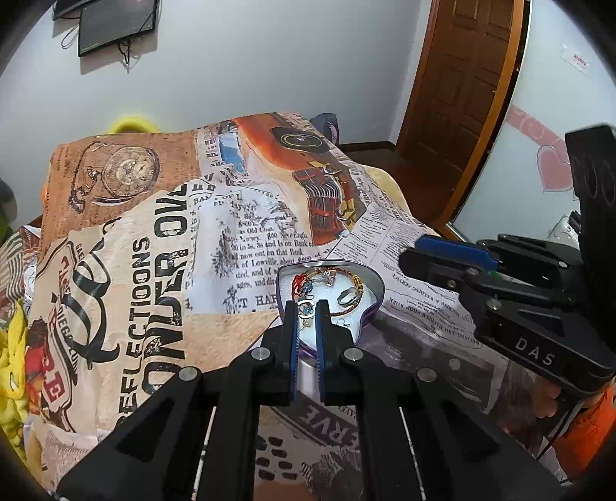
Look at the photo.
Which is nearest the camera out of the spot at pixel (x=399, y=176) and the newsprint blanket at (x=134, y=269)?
The newsprint blanket at (x=134, y=269), it seems.

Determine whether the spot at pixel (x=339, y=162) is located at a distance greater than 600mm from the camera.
no

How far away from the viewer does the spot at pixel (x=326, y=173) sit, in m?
It's about 0.43m away.

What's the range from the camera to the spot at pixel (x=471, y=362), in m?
Somewhere near 0.17m.

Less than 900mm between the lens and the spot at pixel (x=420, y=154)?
no

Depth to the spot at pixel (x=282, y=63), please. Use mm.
Estimated at 1036mm.

